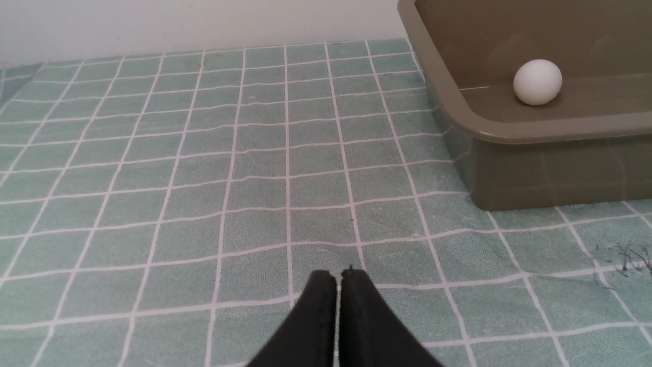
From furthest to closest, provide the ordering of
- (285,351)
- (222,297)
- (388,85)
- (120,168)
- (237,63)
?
(237,63)
(388,85)
(120,168)
(222,297)
(285,351)

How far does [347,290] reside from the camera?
0.102m

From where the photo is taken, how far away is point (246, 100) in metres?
0.463

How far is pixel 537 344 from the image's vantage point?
0.249 metres

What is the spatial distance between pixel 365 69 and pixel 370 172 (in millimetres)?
177

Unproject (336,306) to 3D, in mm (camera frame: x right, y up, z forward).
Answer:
(2, -27, 105)

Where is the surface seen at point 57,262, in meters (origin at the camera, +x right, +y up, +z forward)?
(-0.182, -0.049, 0.311)

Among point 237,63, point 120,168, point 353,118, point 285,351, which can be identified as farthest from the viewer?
point 237,63

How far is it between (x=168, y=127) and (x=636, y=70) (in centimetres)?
45.4

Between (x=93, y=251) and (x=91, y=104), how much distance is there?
0.708 ft

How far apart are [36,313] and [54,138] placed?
203 mm

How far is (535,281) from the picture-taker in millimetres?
280

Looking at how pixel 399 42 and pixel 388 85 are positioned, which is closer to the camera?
pixel 388 85

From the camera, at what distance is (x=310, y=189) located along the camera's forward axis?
0.355 m

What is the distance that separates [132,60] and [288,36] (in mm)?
185

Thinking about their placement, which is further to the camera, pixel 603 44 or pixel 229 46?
pixel 229 46

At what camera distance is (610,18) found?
0.418 metres

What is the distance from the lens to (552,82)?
40.1cm

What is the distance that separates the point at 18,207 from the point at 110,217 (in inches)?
3.09

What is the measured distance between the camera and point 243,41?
55.4cm

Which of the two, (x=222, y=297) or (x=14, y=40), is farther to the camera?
(x=14, y=40)

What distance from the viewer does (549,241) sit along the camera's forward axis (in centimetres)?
30.2

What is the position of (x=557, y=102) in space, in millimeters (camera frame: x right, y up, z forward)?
(211, 80, 425)
